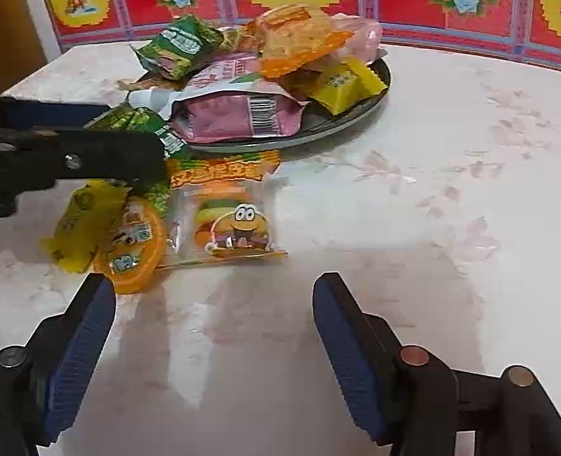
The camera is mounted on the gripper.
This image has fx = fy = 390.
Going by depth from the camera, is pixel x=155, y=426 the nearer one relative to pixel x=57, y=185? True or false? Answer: True
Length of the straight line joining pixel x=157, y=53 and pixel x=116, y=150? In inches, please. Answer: 4.9
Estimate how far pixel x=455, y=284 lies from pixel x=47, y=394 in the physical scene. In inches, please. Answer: 5.4
